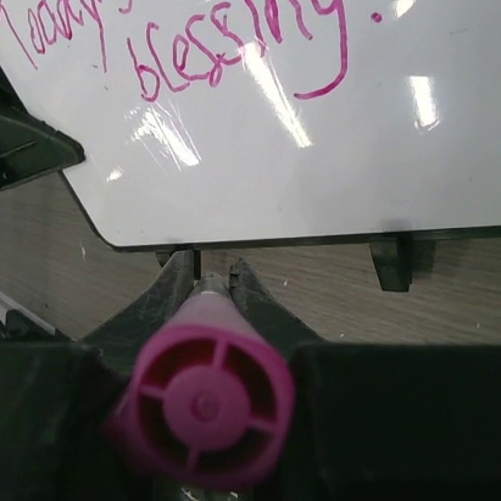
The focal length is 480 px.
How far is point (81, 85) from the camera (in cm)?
28.8
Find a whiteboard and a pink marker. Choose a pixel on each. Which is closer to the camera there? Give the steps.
Whiteboard: pixel (262, 79), depth ≈ 22.0 cm
Pink marker: pixel (200, 418), depth ≈ 5.1 cm
Comparison: 5.1 < 22.0
Closer: pink marker
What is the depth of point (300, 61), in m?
0.206
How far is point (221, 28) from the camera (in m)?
0.218
